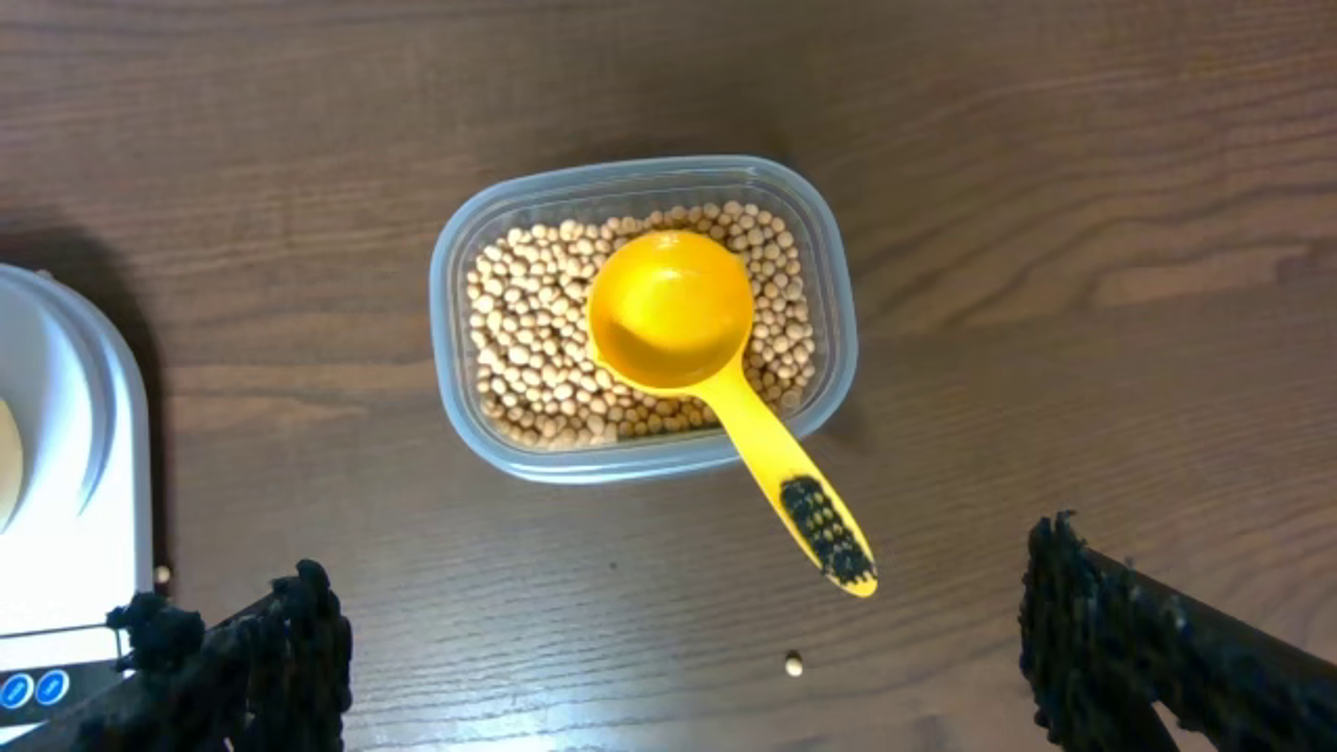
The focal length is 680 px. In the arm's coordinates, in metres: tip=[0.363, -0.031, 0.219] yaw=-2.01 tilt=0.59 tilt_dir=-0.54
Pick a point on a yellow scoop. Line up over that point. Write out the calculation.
Yellow scoop: at (671, 295)
Where the gripper would land: (634, 523)
Error right in the image ≈ 0.013 m
Error up in the image ≈ 0.091 m
Image right, in the arm's axes = (cos(yaw), sin(yaw)) = (cos(-2.01), sin(-2.01)) = (-0.425, -0.905)
Image up, in the arm's axes = (-sin(yaw), cos(yaw)) = (0.905, -0.425)
Move = error right · image right + error up · image up = 0.013 · (-0.425, -0.905) + 0.091 · (0.905, -0.425) = (0.077, -0.050) m
New position = tip + move = (0.363, -0.031) + (0.077, -0.050) = (0.440, -0.081) m
Length of the move = √(0.077² + (-0.050)²) = 0.092 m
Lined up already (within 0.02 m)? 0.092 ≥ 0.02, so no
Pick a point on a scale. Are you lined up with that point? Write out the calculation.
Scale: at (76, 531)
Where the gripper would land: (634, 523)
Error right in the image ≈ -0.235 m
Error up in the image ≈ -0.003 m
Image right, in the arm's axes = (cos(yaw), sin(yaw)) = (cos(-2.01), sin(-2.01)) = (-0.425, -0.905)
Image up, in the arm's axes = (-sin(yaw), cos(yaw)) = (0.905, -0.425)
Move = error right · image right + error up · image up = -0.235 · (-0.425, -0.905) + (-0.003) · (0.905, -0.425) = (0.097, 0.214) m
New position = tip + move = (0.363, -0.031) + (0.097, 0.214) = (0.460, 0.183) m
Length of the move = √(0.097² + 0.214²) = 0.235 m
Lined up (within 0.02 m)? 0.235 ≥ 0.02, so no
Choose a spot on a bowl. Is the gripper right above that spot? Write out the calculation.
Bowl: at (619, 189)
Where the gripper would land: (634, 523)
Error right in the image ≈ -0.007 m
Error up in the image ≈ 0.133 m
Image right, in the arm's axes = (cos(yaw), sin(yaw)) = (cos(-2.01), sin(-2.01)) = (-0.425, -0.905)
Image up, in the arm's axes = (-sin(yaw), cos(yaw)) = (0.905, -0.425)
Move = error right · image right + error up · image up = -0.007 · (-0.425, -0.905) + 0.133 · (0.905, -0.425) = (0.123, -0.050) m
New position = tip + move = (0.363, -0.031) + (0.123, -0.050) = (0.486, -0.081) m
Length of the move = √(0.123² + (-0.050)²) = 0.133 m
Lined up (within 0.02 m)? 0.133 ≥ 0.02, so no
